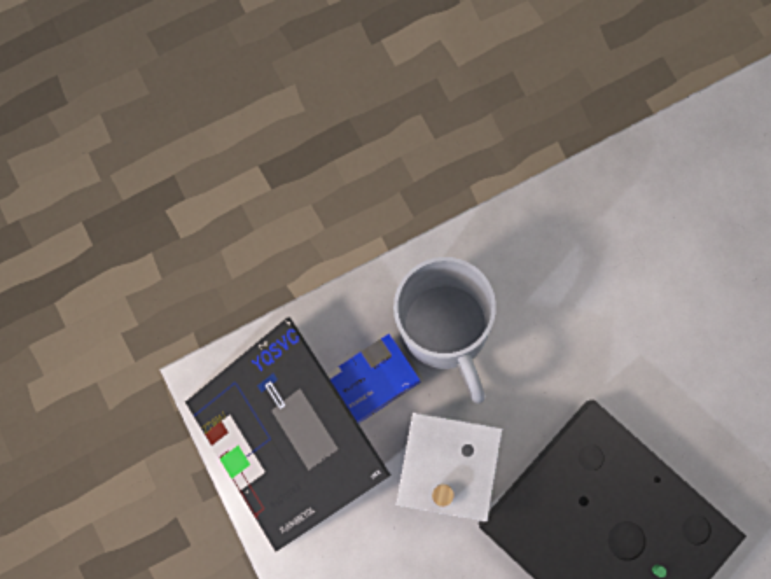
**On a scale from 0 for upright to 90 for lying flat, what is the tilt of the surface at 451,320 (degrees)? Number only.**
90

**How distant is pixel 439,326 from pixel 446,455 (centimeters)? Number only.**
12.7

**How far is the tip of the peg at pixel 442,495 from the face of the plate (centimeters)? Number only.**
1.1

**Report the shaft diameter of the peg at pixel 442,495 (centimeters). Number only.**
1.6

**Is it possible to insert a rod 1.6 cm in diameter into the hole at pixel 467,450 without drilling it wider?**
no

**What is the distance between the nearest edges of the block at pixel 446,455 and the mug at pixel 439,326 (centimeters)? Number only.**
1.6

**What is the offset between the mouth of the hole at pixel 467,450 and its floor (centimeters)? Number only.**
1.2

